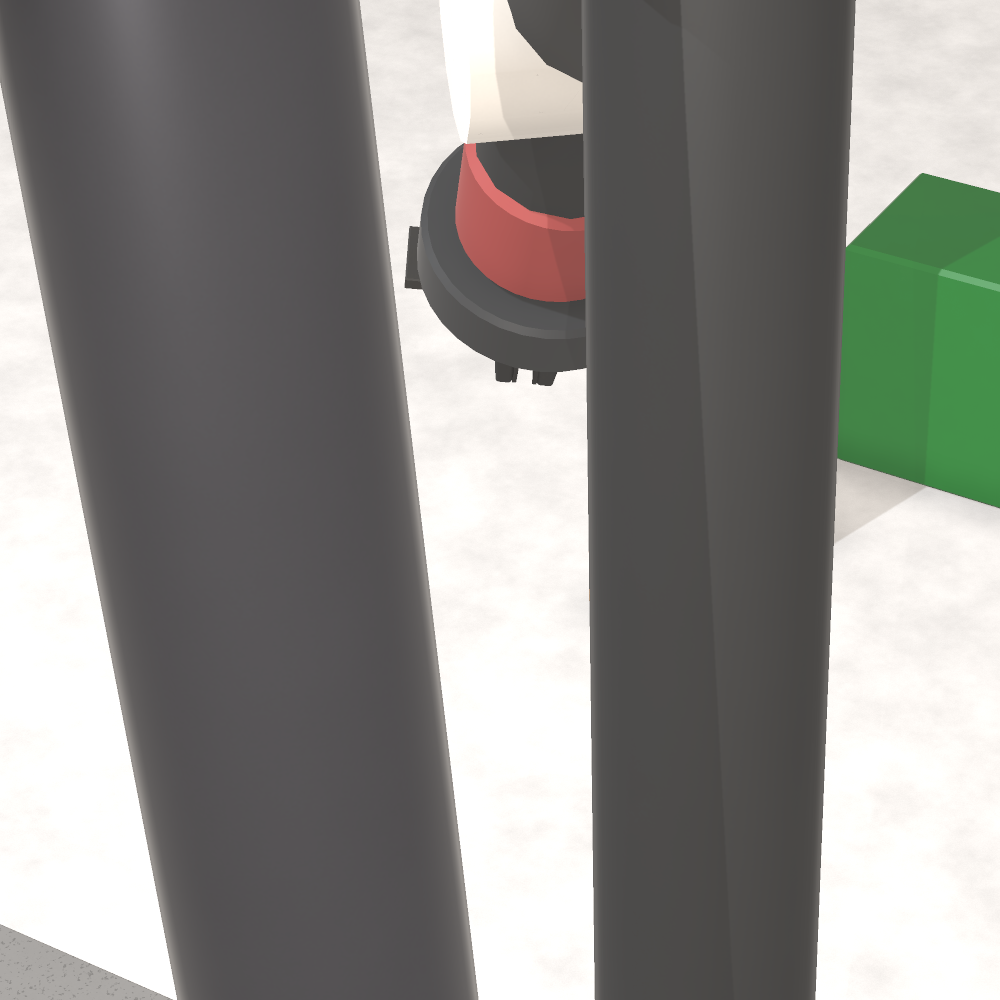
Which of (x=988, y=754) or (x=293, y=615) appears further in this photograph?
(x=988, y=754)

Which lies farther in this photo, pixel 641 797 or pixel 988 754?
pixel 988 754

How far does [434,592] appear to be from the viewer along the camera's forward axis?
249.1 cm

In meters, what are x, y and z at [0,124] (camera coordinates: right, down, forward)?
(-0.512, -0.385, 3.172)

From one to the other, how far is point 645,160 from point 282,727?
17.9 cm

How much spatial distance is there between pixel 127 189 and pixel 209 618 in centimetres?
8.0

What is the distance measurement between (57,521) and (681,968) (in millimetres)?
1867

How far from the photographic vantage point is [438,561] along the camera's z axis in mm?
2526

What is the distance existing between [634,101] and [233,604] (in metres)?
0.181

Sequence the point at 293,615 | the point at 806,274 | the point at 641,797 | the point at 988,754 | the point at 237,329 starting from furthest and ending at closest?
1. the point at 988,754
2. the point at 641,797
3. the point at 806,274
4. the point at 293,615
5. the point at 237,329

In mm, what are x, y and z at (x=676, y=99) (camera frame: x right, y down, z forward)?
(36, -82, 637)

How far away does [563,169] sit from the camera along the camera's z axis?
918mm

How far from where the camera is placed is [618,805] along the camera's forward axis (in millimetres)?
754

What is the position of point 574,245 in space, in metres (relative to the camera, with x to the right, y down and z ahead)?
(0.023, -0.078, 0.950)

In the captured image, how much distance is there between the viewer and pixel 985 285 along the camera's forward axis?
8.067 ft

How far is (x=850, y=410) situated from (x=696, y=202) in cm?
196.2

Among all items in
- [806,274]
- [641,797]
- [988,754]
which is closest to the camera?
[806,274]

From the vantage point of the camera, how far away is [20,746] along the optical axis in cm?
234.3

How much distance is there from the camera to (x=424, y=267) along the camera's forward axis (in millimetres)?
996

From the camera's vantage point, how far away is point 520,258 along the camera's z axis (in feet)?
3.151

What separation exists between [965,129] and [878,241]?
640 millimetres

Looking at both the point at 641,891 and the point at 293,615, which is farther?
the point at 641,891

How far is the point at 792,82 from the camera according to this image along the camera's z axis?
637mm
